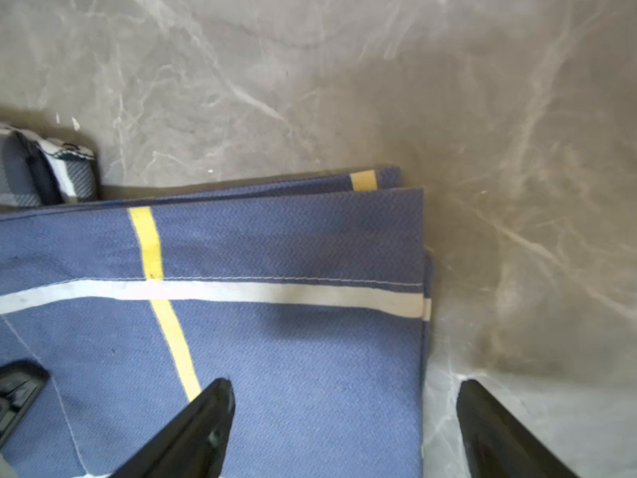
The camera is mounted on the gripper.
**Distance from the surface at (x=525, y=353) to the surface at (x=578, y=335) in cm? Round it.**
2 cm

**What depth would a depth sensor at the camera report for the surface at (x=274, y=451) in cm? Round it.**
14 cm

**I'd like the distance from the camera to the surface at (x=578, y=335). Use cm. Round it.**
9 cm

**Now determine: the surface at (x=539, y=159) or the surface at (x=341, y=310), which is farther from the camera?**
the surface at (x=341, y=310)

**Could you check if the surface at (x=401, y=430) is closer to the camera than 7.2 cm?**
no

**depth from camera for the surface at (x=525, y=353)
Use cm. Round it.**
9 cm

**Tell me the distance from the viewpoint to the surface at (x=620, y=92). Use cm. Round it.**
7 cm

